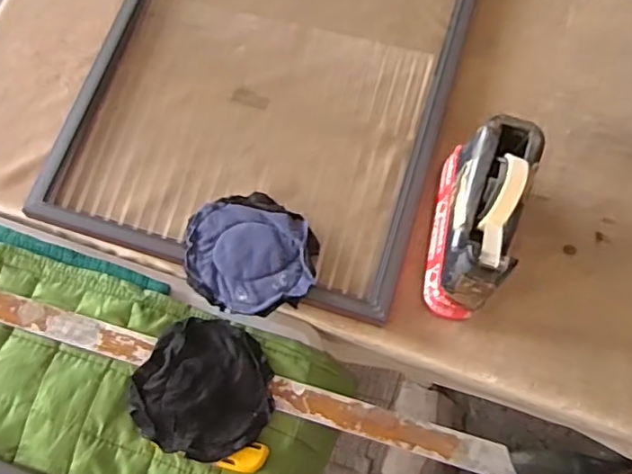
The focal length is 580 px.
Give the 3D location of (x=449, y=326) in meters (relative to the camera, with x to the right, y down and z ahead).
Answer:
(0.153, 0.107, 0.704)

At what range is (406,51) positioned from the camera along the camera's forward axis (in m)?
0.88

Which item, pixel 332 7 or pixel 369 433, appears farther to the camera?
pixel 332 7

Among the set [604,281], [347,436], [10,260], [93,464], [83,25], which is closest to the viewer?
[93,464]

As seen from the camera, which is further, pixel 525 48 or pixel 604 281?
pixel 525 48

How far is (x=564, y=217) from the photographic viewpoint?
2.549 ft

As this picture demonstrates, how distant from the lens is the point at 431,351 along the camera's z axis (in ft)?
2.27

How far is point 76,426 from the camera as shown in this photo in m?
0.61

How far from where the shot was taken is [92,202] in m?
0.76

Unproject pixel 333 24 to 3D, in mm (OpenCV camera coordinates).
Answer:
(18, -289, 868)

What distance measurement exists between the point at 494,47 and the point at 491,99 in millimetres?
77

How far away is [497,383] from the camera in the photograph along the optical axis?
69.5 centimetres

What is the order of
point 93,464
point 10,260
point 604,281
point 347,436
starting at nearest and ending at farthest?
1. point 93,464
2. point 10,260
3. point 604,281
4. point 347,436

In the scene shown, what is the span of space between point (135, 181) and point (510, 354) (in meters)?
0.53

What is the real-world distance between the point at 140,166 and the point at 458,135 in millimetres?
420

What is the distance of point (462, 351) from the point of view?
0.70 meters

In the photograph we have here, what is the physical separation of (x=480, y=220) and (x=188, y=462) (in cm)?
41.5

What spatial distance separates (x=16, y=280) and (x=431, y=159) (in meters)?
0.54

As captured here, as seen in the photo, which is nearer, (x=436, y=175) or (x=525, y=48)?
(x=436, y=175)

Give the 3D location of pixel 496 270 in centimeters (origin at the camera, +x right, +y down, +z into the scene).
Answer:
(17.8, 3.7, 62.1)

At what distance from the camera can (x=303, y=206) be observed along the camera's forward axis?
0.74 m

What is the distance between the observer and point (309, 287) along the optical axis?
674 millimetres

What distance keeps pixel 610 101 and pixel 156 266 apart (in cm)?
63.0
